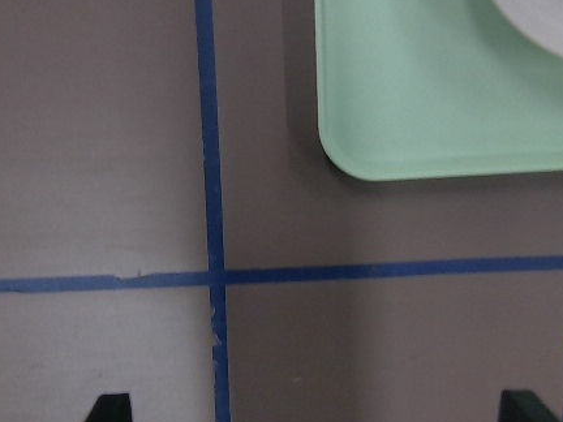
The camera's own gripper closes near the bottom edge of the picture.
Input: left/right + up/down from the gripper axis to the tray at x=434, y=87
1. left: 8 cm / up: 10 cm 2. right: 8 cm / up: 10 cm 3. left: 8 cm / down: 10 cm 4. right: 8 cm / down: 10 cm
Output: 2
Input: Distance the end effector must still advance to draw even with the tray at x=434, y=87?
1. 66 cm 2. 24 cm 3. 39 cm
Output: 2
